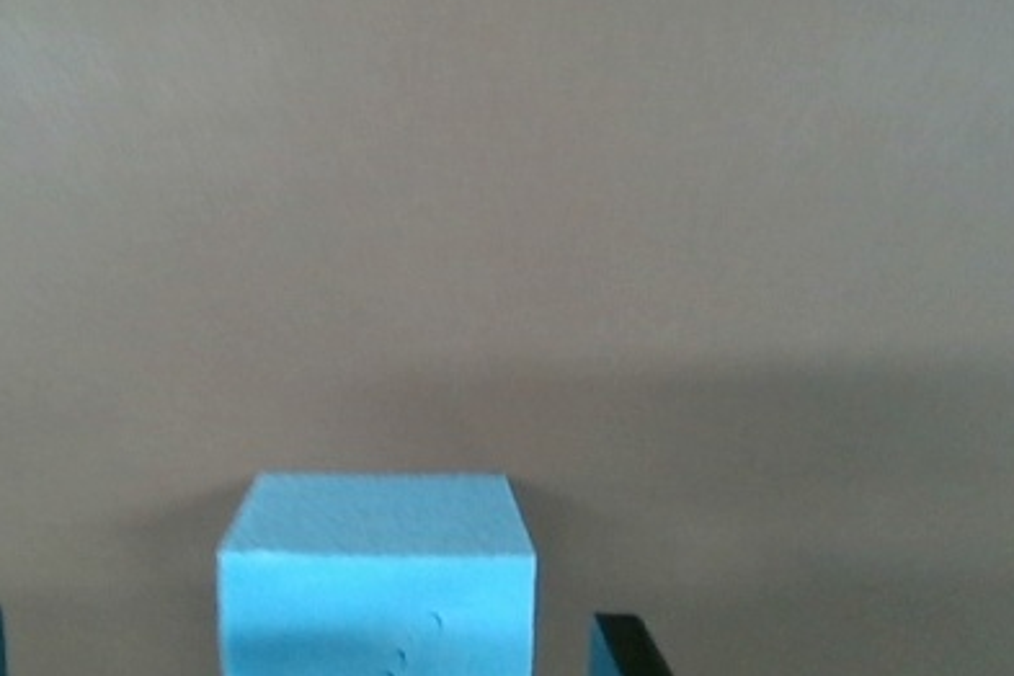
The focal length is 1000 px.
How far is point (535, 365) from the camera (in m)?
0.237
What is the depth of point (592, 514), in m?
0.238
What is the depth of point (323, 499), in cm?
22.1
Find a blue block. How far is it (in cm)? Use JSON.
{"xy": [375, 592], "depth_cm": 18.4}
